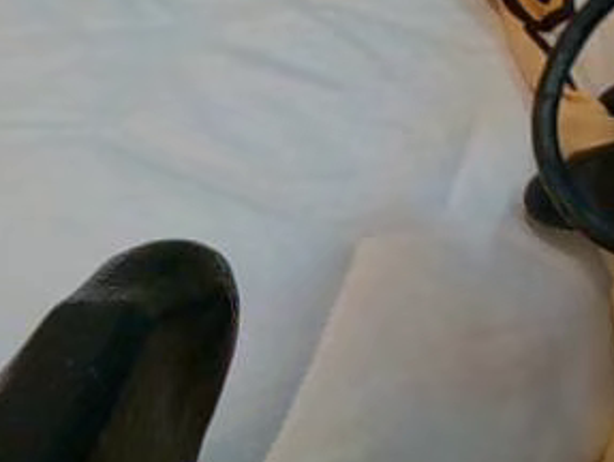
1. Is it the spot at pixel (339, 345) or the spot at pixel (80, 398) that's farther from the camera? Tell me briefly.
Looks like the spot at pixel (339, 345).
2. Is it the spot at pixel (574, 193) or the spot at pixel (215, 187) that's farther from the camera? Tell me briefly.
Looks like the spot at pixel (215, 187).
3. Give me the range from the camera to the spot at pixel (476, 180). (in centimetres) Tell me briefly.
Around 28.8 centimetres.
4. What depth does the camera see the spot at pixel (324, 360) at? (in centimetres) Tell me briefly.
Approximately 25.1 centimetres.
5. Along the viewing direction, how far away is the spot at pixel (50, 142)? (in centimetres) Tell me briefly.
28.8 centimetres or so.
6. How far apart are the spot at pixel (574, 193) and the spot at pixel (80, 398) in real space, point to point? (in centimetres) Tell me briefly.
They're about 19.1 centimetres apart.
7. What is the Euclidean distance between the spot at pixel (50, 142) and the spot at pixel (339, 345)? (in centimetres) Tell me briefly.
11.6 centimetres
